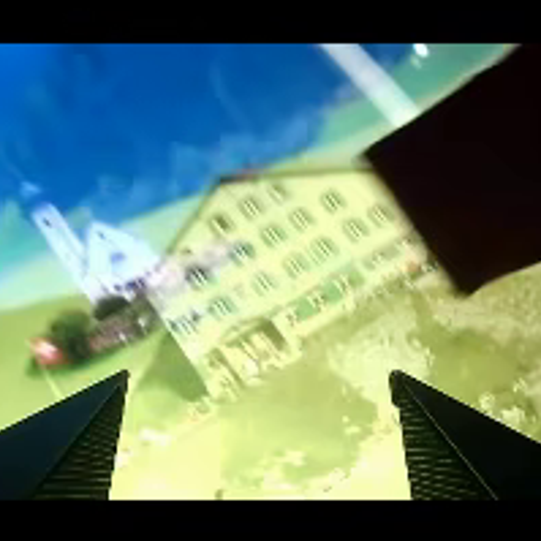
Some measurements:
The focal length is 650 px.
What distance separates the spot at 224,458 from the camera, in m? 0.441 m.
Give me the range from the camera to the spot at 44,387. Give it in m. 0.454 m.
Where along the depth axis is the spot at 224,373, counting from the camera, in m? 0.470 m.
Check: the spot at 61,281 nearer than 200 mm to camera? No.
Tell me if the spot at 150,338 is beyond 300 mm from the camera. Yes.
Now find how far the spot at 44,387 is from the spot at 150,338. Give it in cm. 8.2 cm.
